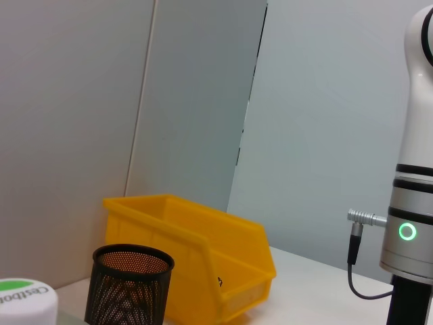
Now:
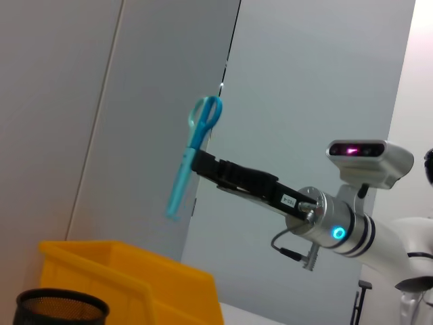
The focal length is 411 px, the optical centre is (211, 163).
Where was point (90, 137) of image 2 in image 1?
[139, 98]
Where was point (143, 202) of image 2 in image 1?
[191, 155]
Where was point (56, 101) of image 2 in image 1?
[106, 66]
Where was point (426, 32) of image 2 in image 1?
out of view
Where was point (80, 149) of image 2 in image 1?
[131, 111]
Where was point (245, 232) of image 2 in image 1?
[291, 179]
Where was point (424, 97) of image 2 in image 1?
out of view
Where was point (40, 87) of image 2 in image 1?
[90, 54]
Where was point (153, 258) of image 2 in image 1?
[206, 210]
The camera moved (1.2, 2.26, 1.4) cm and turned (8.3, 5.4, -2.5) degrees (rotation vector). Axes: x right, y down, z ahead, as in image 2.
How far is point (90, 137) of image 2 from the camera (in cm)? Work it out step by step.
Same point in image 1: (139, 98)
Lens distortion: small
With the camera's turn undone = (139, 98) rotated by (-8.3, -5.4, 2.5) degrees = (101, 153)
Shift in y = 153 − 137 = 16 px
Pixels from centre = 153 − 163 = -10 px
Depth = (focal length × move down − pixels from centre × move ahead) / shift = (411 × 2.26 − (-10) × 1.4) / 16 = (928.86 − (-14)) / 16 = 942.86 / 16 = 58.9 cm
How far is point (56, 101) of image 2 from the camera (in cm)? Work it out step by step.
Same point in image 1: (106, 66)
Lens distortion: small
With the camera's turn undone = (106, 66) rotated by (-8.3, -5.4, 2.5) degrees = (70, 120)
Shift in y = 120 − 101 = 19 px
Pixels from centre = 120 − 163 = -43 px
Depth = (focal length × move down − pixels from centre × move ahead) / shift = (411 × 2.26 − (-43) × 1.4) / 19 = (928.86 − (-60.2)) / 19 = 989.06 / 19 = 52.1 cm
